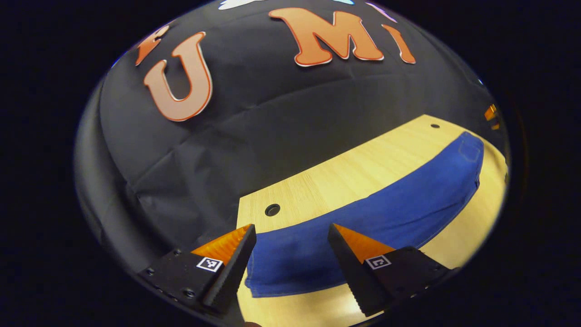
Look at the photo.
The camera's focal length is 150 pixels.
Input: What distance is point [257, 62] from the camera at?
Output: Approx. 0.237 meters
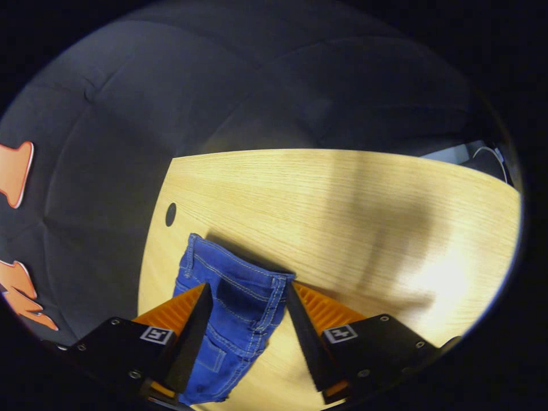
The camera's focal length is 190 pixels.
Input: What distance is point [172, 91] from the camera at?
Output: Approx. 0.294 meters
